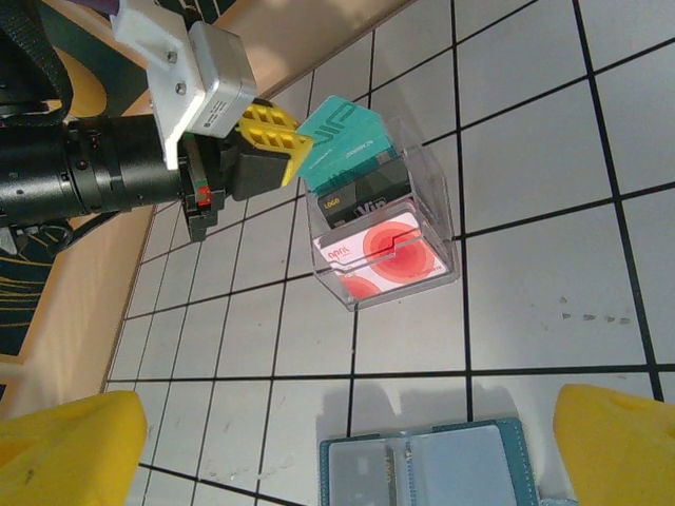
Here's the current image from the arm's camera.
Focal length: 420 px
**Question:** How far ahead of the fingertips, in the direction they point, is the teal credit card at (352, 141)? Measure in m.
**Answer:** 0.262

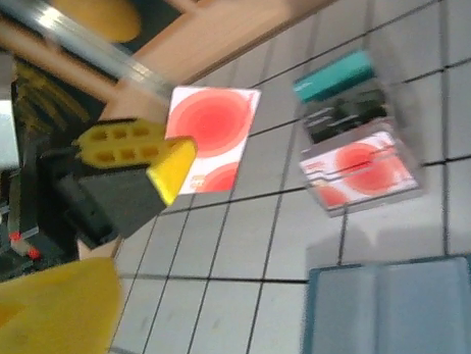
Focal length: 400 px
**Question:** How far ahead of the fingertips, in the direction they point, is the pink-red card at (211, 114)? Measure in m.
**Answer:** 0.156

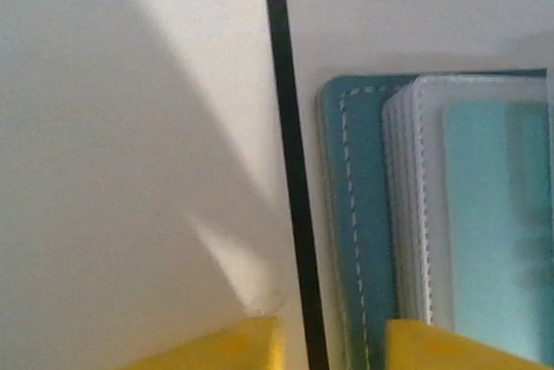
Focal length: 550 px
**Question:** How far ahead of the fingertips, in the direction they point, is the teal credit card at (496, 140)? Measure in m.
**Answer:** 0.024

